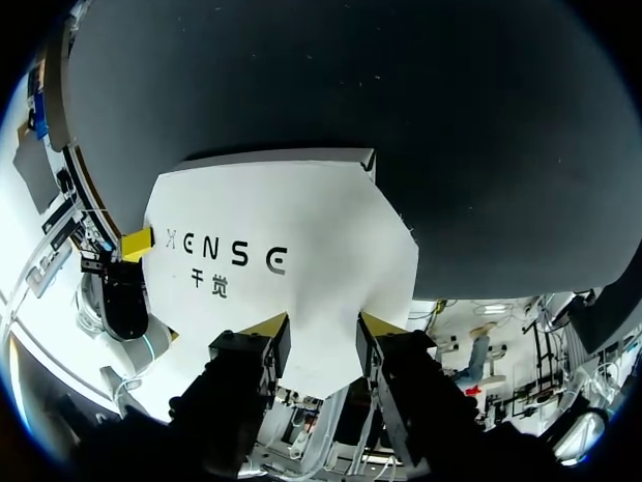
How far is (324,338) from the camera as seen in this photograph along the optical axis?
11.6 cm

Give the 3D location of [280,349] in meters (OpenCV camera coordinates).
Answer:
(-0.019, 0.050, 0.091)

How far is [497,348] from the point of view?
4.931ft

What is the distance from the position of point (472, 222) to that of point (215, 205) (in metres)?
0.196

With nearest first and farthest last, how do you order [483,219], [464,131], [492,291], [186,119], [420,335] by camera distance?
[420,335]
[464,131]
[483,219]
[186,119]
[492,291]

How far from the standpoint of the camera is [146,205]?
28.5 centimetres

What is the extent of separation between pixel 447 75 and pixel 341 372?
19.8 cm

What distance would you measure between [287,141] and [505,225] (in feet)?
0.633

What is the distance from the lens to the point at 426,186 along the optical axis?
0.466ft

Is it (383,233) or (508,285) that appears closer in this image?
(383,233)

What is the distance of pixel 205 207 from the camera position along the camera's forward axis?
5.55 inches

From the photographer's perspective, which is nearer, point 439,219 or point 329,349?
point 329,349

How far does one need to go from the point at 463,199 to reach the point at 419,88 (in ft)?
0.284

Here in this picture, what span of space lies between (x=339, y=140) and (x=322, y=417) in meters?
0.936

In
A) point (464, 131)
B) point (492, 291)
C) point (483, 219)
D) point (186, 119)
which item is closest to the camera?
point (464, 131)

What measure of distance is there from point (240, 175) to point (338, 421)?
883 mm

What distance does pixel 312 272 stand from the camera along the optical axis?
11.3 cm

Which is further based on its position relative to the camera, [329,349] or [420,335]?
[329,349]

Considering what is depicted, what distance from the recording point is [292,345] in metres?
0.126

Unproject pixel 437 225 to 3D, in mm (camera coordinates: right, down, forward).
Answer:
(94, -12, 159)

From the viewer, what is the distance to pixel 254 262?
12.8 centimetres

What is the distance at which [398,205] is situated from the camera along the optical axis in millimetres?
160

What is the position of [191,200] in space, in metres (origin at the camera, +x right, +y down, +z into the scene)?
(-0.102, -0.031, 0.147)
